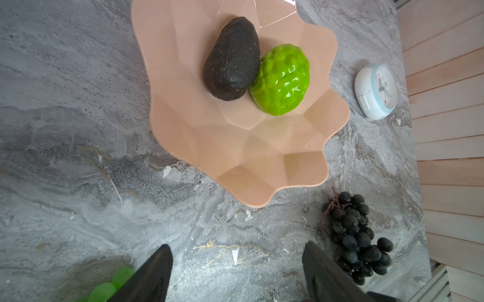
<question>closer to the fingertips — the fruit bowl at <258, 152> or the bright green bumpy ball at <281, 82>?</question>
<answer>fruit bowl</answer>
<question>Measured from the fruit bowl at <258, 152>, is the small white clock at <375, 84> up or down in the camera frame?</question>
<answer>up</answer>
<question>one word, left or right: which side of the small white clock at <375, 84> is the fruit bowl at <258, 152> on in the picture?</question>
<answer>left</answer>
<question>Judging by depth from the camera, is the fruit bowl at <258, 152> closer or farther than the small white clock at <375, 84>?</question>
<answer>closer</answer>
